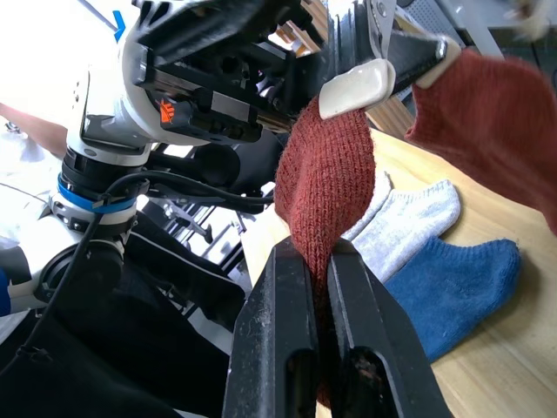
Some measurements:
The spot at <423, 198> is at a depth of 35.3 centimetres.
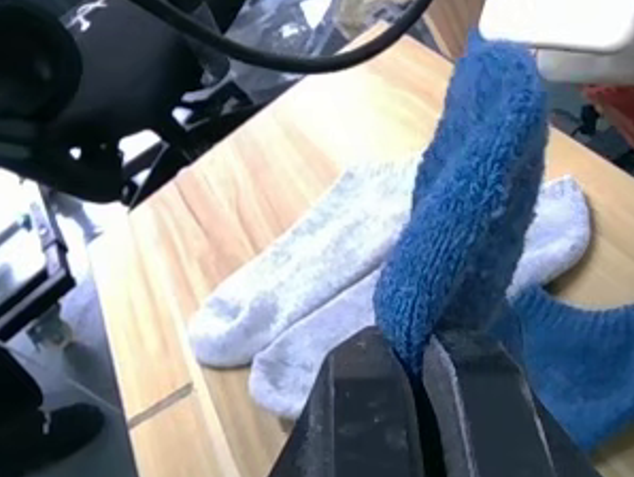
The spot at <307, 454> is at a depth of 7.2 centimetres.
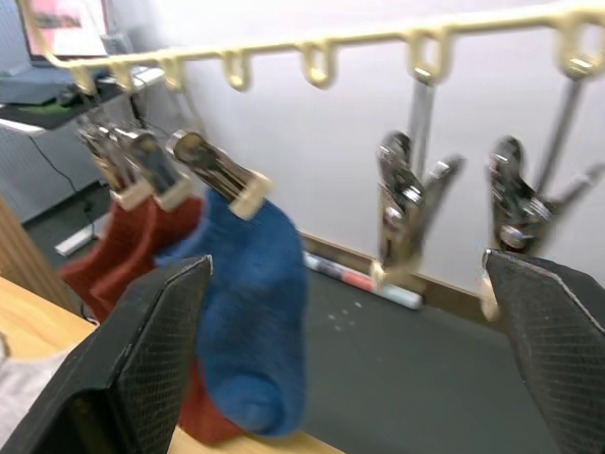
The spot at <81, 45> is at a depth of 118.3 centimetres.
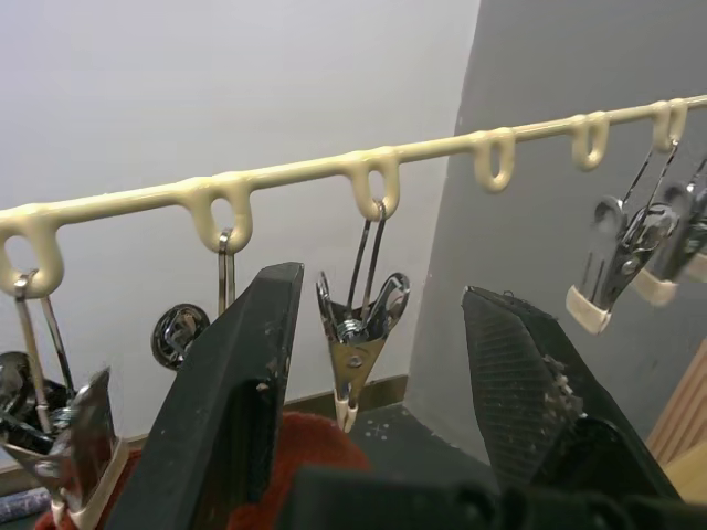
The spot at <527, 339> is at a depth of 7.6 centimetres.
